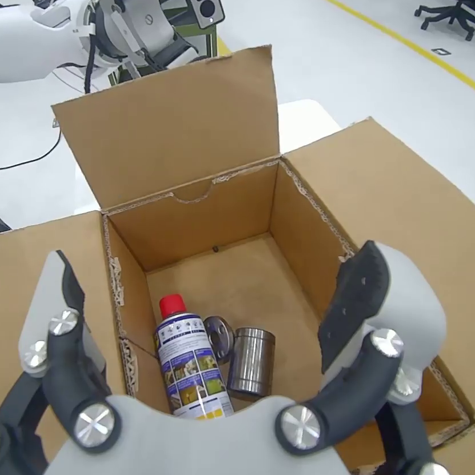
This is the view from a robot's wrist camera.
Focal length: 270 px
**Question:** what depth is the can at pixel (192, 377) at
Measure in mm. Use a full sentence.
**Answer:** The can at pixel (192, 377) has a depth from the camera of 295 millimetres.

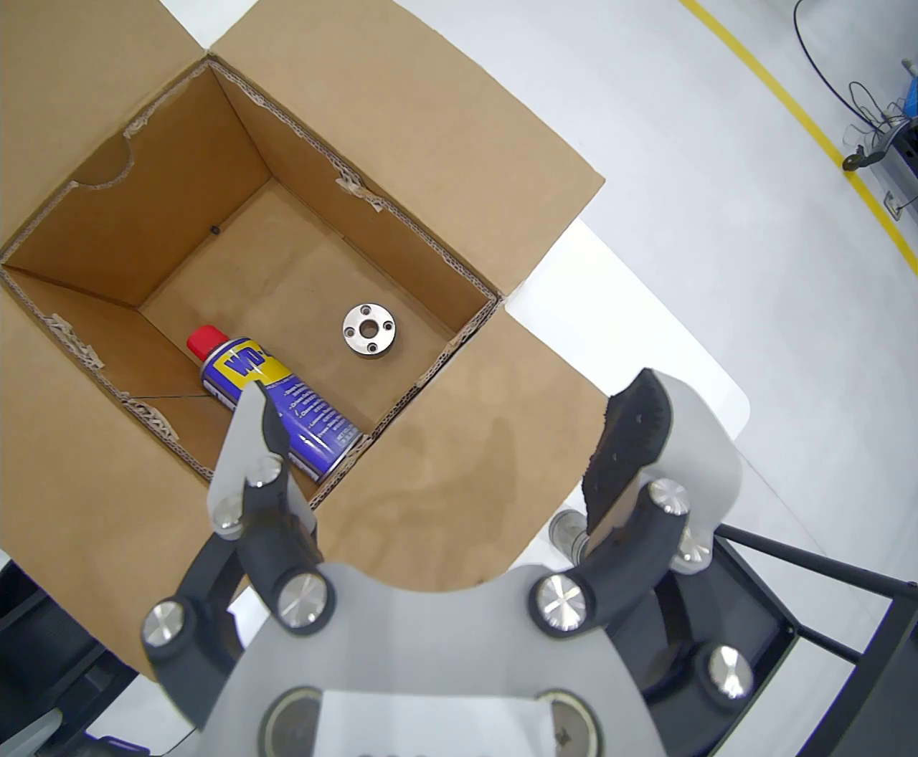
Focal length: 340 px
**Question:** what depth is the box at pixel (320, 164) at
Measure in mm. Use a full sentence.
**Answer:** The box at pixel (320, 164) has a depth from the camera of 275 millimetres.

